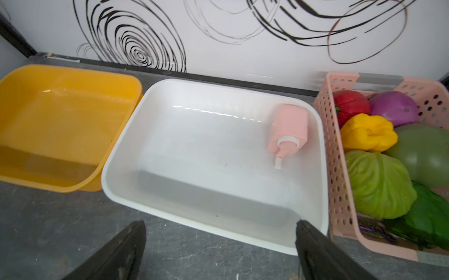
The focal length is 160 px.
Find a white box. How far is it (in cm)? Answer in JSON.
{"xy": [106, 179], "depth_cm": 25.3}
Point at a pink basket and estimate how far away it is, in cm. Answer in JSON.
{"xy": [340, 194], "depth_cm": 23.8}
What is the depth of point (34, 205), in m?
0.308
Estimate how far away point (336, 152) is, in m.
0.260
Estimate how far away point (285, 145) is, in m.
0.271
